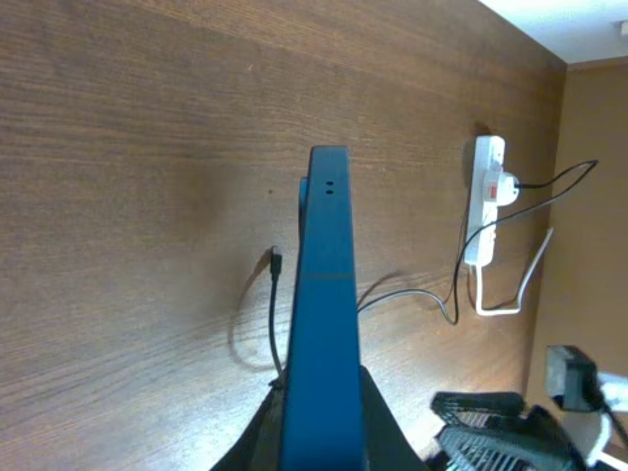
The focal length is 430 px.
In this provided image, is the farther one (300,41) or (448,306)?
(448,306)

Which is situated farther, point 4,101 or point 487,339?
point 487,339

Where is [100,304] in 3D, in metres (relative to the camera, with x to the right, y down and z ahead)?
(-0.150, 0.048, 0.306)

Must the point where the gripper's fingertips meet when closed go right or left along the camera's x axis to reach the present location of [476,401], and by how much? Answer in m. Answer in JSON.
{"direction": "right", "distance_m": 0.139}

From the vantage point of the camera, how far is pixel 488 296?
30.51 inches

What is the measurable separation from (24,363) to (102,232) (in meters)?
0.095

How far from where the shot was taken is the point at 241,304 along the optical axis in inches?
15.33

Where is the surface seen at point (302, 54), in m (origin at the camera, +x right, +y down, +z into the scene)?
(-0.010, -0.170, 0.400)

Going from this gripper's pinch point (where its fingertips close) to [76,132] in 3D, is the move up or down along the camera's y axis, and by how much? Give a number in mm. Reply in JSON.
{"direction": "up", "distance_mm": 101}

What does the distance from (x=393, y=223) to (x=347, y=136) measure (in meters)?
0.136

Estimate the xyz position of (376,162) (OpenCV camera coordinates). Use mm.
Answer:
(73, -85, 495)

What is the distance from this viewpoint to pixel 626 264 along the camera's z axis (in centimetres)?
84.6

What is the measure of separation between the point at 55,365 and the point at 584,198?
39.09 inches

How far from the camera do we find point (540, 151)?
867 millimetres

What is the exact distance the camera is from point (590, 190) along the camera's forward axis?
889 mm

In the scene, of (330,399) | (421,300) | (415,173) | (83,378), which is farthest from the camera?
(421,300)

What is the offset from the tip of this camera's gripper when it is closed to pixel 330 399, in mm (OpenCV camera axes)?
(-1, -6, -23)

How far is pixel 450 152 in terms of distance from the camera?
24.06 inches

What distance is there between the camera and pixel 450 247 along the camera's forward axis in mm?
646

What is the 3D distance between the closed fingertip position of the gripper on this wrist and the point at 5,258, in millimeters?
256

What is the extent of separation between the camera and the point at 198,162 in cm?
34.3

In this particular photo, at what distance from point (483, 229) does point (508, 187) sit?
76mm

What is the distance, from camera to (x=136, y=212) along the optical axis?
31.5cm

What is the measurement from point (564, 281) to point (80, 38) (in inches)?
39.66

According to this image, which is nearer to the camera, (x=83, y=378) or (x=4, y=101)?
(x=4, y=101)

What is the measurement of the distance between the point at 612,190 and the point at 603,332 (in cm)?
30.8

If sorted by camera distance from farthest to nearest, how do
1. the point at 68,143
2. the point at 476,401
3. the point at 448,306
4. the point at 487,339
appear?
the point at 487,339 > the point at 448,306 > the point at 476,401 > the point at 68,143
